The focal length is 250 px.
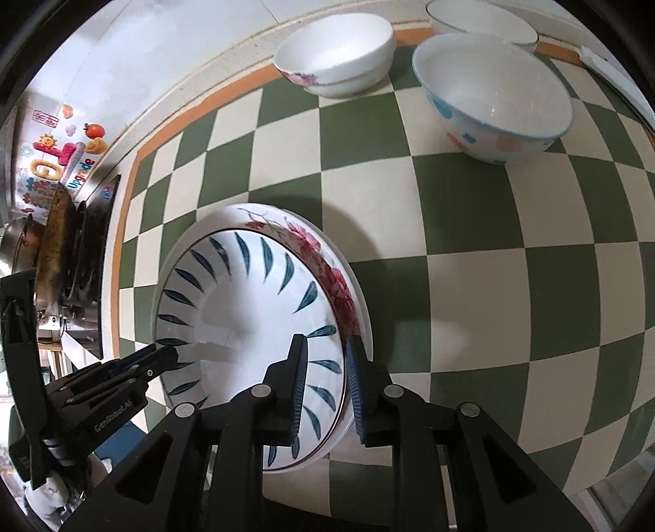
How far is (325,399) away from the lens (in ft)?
0.506

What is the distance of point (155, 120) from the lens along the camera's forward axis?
34.4 cm

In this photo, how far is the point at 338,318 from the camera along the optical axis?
15.3cm

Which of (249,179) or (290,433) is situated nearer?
(290,433)

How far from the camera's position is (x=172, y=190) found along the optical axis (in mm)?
289

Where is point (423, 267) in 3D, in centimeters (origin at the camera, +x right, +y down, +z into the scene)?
(6.6, -0.6, 16.5)

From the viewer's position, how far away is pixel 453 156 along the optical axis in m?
0.163

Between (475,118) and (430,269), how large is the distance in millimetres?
103

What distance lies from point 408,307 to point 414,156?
11.7 cm

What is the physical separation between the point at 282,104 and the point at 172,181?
0.187 metres

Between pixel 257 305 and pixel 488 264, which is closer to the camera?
pixel 488 264

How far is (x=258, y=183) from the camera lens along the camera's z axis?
227 mm

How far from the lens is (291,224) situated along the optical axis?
0.529 ft

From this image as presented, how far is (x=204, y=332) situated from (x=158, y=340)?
4.9 centimetres

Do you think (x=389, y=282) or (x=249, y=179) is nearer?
(x=389, y=282)

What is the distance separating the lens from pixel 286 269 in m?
0.180

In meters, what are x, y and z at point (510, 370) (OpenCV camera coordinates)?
(0.129, 0.066, 0.134)

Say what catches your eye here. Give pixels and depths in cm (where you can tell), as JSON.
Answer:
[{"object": "dotted bowl", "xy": [491, 98], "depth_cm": 14.0}, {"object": "rose-patterned bowl", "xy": [336, 57]}, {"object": "plain white bowl", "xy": [483, 18]}, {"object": "pan", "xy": [61, 254]}]
